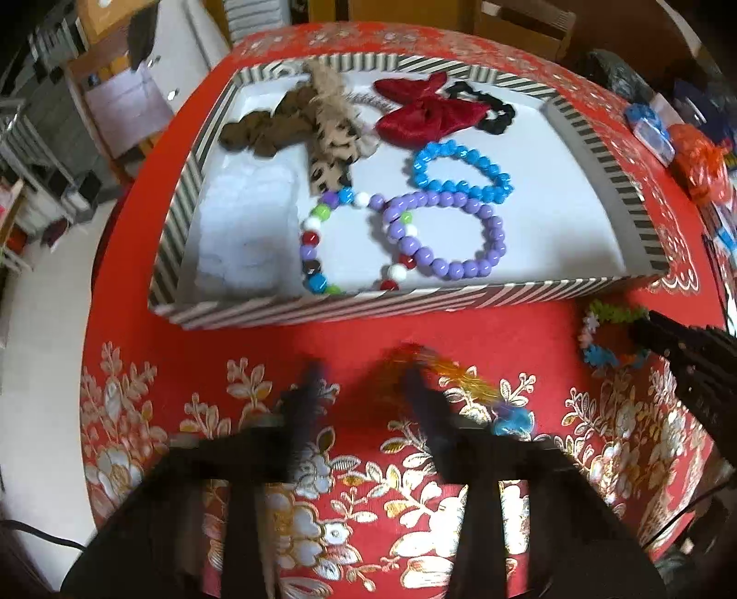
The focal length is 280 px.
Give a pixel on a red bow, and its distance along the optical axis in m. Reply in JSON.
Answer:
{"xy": [429, 118], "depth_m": 0.171}

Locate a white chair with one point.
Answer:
(125, 106)

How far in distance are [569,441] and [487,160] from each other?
18.9 cm

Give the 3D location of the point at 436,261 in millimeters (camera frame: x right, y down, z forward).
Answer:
(35, -20, 135)

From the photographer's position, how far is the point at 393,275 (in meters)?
0.137

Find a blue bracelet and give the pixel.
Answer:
(461, 173)

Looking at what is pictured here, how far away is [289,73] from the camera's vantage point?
0.187m

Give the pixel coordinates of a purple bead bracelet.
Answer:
[447, 235]

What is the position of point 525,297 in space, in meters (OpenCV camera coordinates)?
(0.080, -0.002, 0.126)

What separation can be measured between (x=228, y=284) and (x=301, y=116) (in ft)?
0.426

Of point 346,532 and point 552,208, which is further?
point 552,208

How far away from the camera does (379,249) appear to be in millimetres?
148

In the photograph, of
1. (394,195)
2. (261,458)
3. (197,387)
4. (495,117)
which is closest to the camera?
(261,458)

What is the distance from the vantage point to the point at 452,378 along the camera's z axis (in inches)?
5.07

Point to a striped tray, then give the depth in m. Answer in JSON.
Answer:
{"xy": [406, 302], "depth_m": 0.115}

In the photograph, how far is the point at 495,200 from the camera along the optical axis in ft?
0.535

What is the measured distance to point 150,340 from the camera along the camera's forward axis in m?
0.130

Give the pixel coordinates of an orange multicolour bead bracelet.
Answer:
(465,383)

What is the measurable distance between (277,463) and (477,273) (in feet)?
0.413

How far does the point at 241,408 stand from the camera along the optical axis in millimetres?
121

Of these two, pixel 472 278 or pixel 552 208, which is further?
pixel 552 208

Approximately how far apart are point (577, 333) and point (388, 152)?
0.171 meters

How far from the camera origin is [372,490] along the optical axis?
0.110 meters
